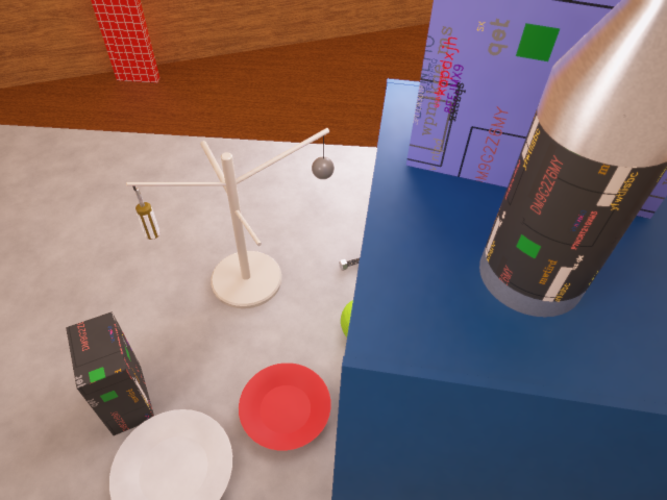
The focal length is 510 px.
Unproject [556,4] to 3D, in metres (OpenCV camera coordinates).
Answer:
(0.116, -0.128, 0.267)

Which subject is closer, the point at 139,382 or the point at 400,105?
the point at 400,105

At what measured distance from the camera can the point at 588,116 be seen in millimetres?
200

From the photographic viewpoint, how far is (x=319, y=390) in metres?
0.809

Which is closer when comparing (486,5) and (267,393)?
(486,5)

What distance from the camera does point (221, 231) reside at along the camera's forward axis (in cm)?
105.1

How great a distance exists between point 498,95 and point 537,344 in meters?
0.150

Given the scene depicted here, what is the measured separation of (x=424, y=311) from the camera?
288mm

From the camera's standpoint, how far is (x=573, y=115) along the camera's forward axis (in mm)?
205

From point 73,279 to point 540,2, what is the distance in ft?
3.059

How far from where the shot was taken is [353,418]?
0.310 metres

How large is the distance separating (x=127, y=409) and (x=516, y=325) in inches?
24.84

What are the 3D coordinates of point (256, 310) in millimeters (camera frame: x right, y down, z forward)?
(-139, 110, 924)

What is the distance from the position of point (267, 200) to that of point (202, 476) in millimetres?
581

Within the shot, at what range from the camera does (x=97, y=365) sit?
2.201 ft

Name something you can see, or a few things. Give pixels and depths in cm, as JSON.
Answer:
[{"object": "ball", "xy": [322, 168], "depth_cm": 83.8}, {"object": "screwdriver", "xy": [147, 218], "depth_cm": 74.3}, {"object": "plate", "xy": [173, 459], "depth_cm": 74.4}]

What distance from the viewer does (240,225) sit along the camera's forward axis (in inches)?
33.30

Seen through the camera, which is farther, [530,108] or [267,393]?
[267,393]
